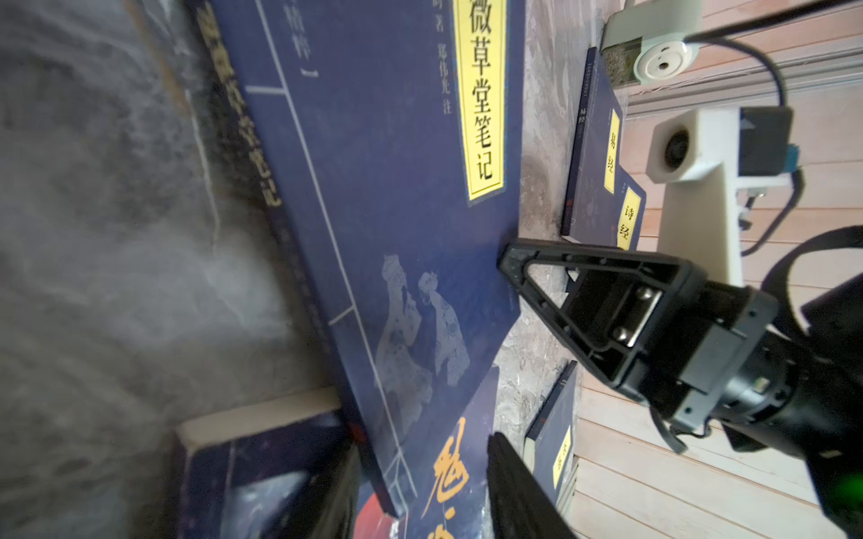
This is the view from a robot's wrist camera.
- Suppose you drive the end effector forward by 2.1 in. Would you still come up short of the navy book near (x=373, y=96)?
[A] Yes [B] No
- B
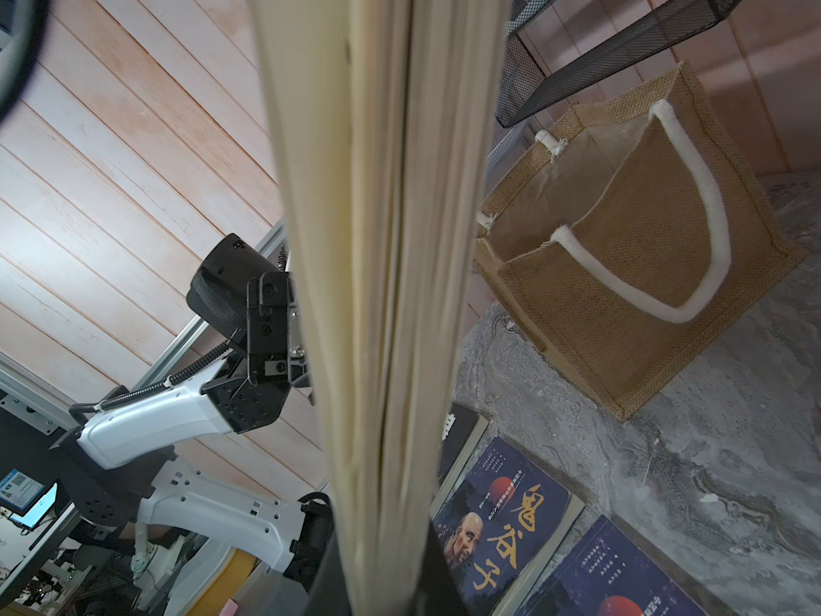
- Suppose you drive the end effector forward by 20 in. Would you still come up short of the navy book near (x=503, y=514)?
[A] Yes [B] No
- B
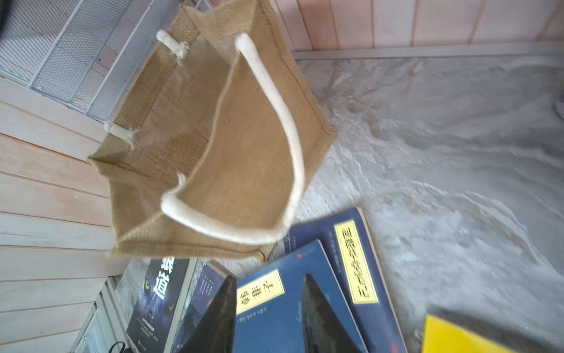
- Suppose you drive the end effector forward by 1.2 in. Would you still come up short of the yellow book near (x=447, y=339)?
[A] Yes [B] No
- A
